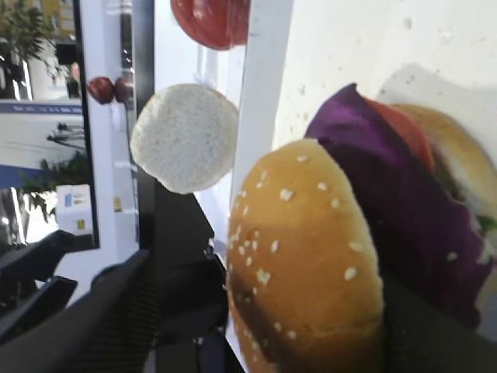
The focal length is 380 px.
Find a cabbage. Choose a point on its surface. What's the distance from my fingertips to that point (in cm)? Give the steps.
Where the fingertips would meet: at (249, 279), depth ≈ 11.9 cm
Cabbage: at (429, 245), depth ≈ 10.8 cm
Forward = object depth − fingertip depth = 10.8 − 11.9 = -1.1 cm
Right of the fingertips ≈ 5.0 cm
Down from the fingertips ≈ -1.3 cm
Distance = √(forward² + right² + down²) = √((-1.1)² + 5.0² + (-1.3)²) = 5.3 cm
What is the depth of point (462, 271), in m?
0.108
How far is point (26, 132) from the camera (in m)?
4.387
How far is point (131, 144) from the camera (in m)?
0.280
